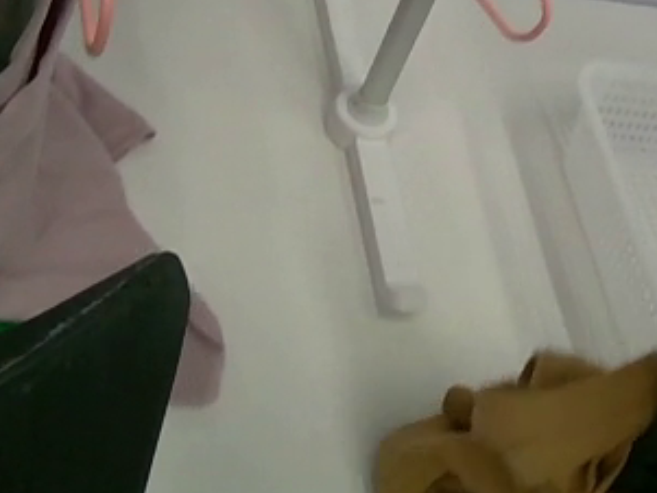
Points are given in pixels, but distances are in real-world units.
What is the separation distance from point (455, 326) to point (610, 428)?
0.805 ft

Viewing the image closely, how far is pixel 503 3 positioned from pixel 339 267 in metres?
0.409

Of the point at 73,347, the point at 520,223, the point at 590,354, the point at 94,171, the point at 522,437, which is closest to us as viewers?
the point at 73,347

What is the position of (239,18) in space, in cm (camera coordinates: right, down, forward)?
(-7.8, -20.4, 76.1)

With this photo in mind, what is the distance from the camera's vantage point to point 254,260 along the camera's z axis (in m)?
0.635

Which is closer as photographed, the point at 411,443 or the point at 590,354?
the point at 411,443

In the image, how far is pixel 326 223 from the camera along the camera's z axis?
26.44 inches

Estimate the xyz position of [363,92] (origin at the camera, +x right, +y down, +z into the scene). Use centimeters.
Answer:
(2.9, -12.6, 69.2)

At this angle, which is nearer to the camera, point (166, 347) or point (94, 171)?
point (166, 347)

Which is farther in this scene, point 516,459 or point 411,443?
point 411,443

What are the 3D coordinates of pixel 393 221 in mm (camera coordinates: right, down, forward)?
(52, -20, 667)

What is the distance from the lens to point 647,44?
93.6 cm

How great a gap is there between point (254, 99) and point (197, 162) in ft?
0.278

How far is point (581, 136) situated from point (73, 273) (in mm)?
421

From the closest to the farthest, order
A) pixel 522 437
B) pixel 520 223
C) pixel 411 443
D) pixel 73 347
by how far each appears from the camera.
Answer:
pixel 73 347
pixel 522 437
pixel 411 443
pixel 520 223

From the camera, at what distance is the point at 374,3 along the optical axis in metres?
0.826

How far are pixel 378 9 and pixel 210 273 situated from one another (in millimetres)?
347

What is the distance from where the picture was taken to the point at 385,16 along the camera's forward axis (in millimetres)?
823

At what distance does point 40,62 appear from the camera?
395mm

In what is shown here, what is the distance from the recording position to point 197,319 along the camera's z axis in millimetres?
581

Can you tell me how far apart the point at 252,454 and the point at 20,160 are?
23.5cm

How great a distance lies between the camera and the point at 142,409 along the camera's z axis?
13.5cm

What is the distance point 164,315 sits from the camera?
143 millimetres
